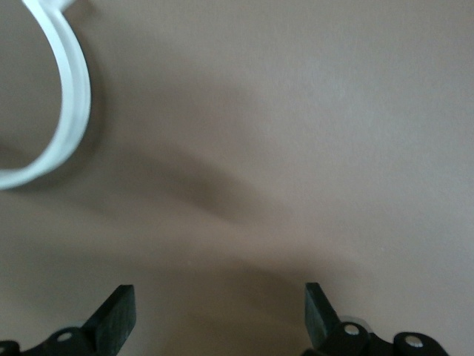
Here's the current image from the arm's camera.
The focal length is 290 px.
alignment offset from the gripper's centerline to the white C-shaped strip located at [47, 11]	Left by 4.5 in; up by 6.7 in.
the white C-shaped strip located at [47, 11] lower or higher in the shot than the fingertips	Higher.
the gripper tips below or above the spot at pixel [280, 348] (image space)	Above.
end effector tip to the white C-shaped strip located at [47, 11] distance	8.2 in.
